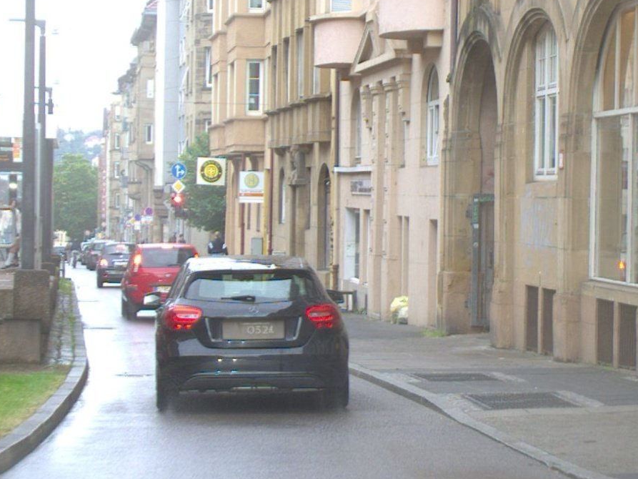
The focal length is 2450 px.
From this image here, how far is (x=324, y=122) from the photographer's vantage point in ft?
199

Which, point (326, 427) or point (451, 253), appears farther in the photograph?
point (451, 253)

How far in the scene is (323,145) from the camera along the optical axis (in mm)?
61536

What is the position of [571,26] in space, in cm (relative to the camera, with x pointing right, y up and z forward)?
(312, 262, 3041)

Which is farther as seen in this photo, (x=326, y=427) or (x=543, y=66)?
(x=543, y=66)

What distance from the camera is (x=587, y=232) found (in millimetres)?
29328

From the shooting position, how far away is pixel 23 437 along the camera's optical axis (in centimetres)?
1831

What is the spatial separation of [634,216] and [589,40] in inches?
85.3

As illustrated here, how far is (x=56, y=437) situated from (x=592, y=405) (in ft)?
19.1

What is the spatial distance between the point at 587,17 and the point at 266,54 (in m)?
46.8

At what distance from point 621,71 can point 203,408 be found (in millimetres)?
9651

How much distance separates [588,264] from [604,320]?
731 mm

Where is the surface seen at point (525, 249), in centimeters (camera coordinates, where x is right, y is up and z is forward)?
(283, -14, 3374)

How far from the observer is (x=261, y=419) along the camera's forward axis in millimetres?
21439

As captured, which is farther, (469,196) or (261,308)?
(469,196)

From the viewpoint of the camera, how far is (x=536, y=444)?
18656mm

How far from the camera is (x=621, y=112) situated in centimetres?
2924

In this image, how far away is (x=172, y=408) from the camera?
71.7 ft

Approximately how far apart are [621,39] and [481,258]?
382 inches

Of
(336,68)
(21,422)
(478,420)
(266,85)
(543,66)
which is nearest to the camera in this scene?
(21,422)

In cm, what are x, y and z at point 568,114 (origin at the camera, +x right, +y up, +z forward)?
(326, 161, 3209)

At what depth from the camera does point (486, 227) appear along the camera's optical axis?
3812 centimetres

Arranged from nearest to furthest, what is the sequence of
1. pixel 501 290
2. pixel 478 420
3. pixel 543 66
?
pixel 478 420 < pixel 543 66 < pixel 501 290
